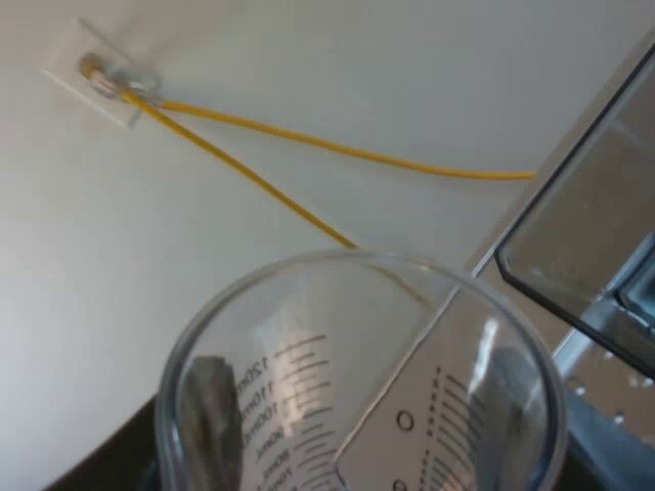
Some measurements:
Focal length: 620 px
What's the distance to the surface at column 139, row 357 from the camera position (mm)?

The camera is 955 mm from the surface at column 139, row 357.

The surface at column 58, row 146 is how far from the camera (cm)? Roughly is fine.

Its depth is about 80 cm.

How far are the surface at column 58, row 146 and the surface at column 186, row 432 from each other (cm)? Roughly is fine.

Around 80 cm.

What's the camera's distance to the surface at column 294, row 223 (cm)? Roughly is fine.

About 96 cm.

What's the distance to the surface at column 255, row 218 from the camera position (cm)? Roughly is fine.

The surface at column 255, row 218 sits about 94 cm away.

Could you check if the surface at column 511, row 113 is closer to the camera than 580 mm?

no

